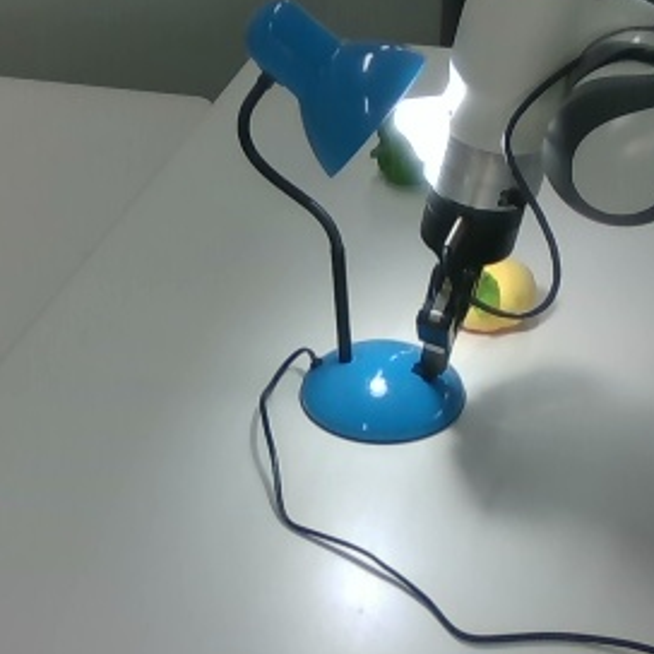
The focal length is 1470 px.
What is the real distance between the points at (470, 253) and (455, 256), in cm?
1.1
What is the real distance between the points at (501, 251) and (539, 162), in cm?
8.0
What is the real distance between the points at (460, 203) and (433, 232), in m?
0.029
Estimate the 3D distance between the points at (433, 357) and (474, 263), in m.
0.114
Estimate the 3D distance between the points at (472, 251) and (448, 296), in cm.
4.2
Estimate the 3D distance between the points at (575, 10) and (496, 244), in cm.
18.8
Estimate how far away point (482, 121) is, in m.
1.020
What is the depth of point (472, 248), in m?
1.090
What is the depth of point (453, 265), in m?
1.103
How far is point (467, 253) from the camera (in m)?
1.094
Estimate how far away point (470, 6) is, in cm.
99.0
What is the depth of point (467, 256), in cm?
109.5
